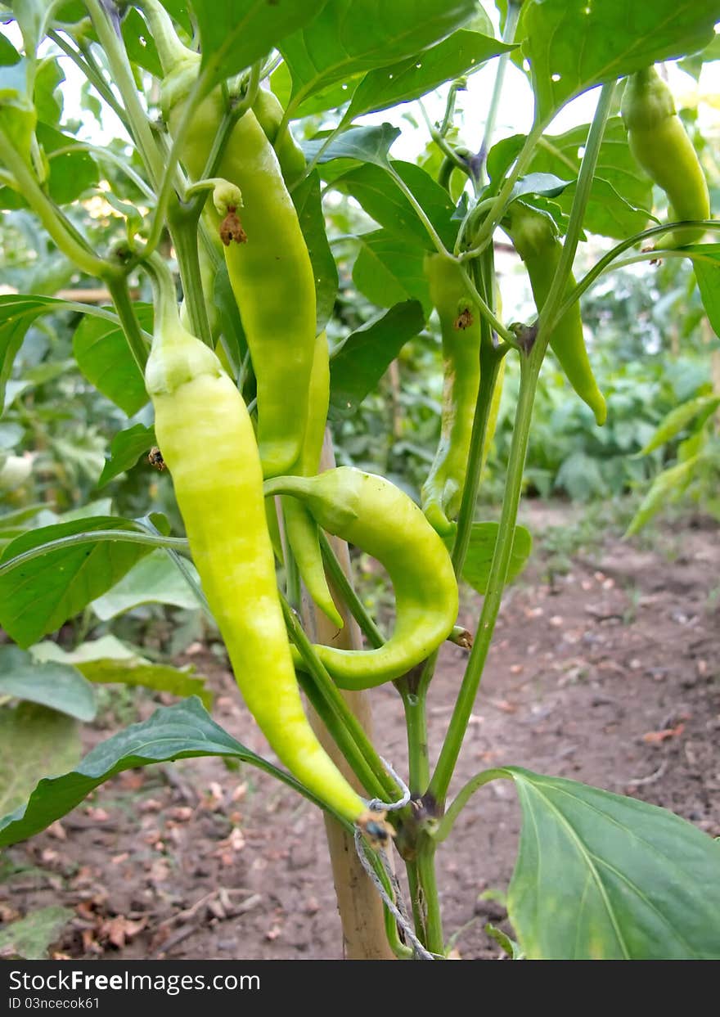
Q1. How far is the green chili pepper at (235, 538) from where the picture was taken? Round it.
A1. 36 centimetres.

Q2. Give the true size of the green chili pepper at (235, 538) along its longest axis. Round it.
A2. 17 centimetres.

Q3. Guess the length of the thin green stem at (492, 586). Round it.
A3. 17 centimetres.

